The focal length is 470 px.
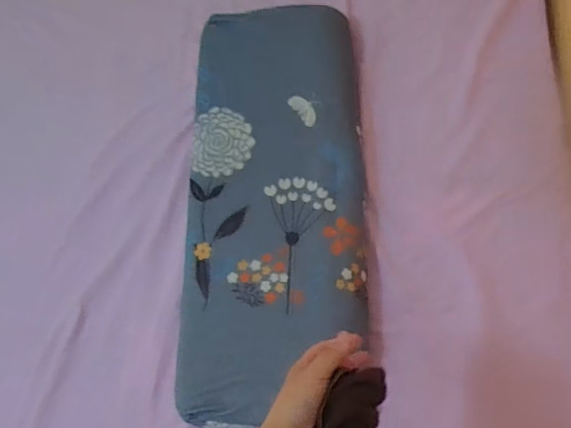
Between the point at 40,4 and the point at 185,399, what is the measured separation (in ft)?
2.560

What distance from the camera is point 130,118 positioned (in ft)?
3.195

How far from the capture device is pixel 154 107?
0.998m

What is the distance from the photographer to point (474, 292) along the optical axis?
763 mm

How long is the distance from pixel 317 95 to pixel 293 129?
7.9 centimetres

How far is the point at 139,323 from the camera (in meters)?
0.835

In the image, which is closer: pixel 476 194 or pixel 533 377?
pixel 533 377

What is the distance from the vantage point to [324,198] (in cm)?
80.8

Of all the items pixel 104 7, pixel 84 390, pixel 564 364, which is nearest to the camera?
pixel 564 364

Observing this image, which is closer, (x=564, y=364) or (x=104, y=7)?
(x=564, y=364)

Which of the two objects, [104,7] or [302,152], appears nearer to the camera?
[302,152]

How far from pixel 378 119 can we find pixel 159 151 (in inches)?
18.12

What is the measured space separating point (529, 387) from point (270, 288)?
42.1 cm

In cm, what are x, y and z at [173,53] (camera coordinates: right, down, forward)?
(-25.2, -36.1, 104.1)

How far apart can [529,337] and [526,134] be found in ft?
1.157

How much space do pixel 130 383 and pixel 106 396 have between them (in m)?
0.048

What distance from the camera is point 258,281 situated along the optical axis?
76.7 cm

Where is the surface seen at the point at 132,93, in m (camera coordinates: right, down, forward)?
(-0.327, -0.259, 0.988)

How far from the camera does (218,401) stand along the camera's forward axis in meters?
0.711

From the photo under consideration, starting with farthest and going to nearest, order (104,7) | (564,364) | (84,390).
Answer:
(104,7) → (84,390) → (564,364)

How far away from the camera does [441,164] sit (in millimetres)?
850

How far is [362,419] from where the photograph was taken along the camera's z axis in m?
0.420

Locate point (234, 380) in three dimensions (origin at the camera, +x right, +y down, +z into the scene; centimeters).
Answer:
(-7.9, 25.8, 71.9)
